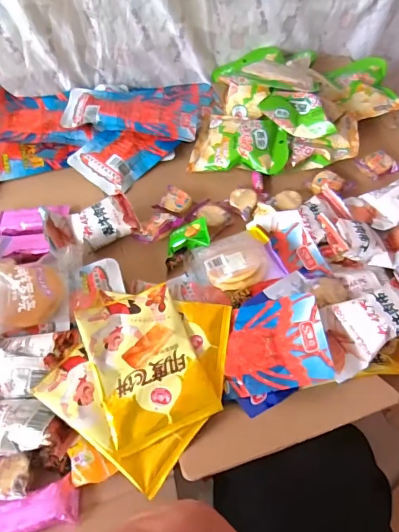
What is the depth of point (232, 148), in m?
0.619
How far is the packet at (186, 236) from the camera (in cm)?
53.6
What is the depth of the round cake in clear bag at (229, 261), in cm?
51.1
